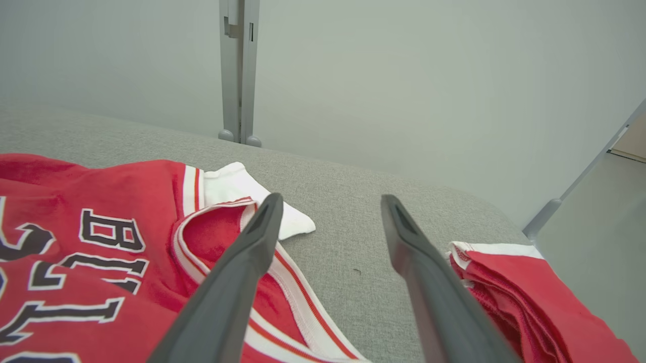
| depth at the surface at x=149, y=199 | 8.1 in. |
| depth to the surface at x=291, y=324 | 6.7 in. |
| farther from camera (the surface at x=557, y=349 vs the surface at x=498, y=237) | The surface at x=498, y=237. |
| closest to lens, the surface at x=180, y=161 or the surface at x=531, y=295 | The surface at x=531, y=295. |
